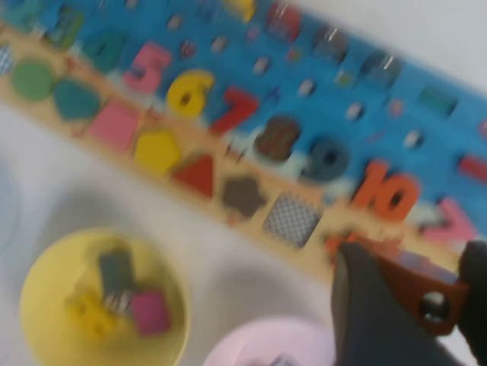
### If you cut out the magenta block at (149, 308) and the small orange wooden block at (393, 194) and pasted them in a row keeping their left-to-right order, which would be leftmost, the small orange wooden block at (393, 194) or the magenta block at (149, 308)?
The magenta block.

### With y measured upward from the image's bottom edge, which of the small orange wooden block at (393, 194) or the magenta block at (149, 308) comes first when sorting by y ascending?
The magenta block.

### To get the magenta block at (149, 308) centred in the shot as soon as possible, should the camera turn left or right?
Left.

